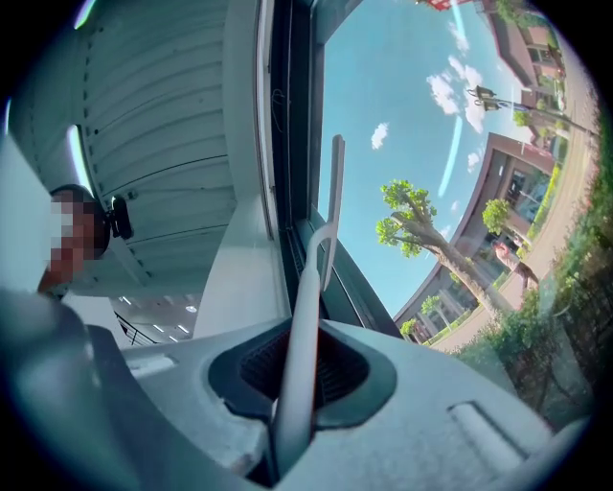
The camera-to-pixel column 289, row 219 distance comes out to 0.46 m.
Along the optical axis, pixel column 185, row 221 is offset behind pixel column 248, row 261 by 0.83 m.
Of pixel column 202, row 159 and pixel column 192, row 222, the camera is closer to pixel column 202, row 159.
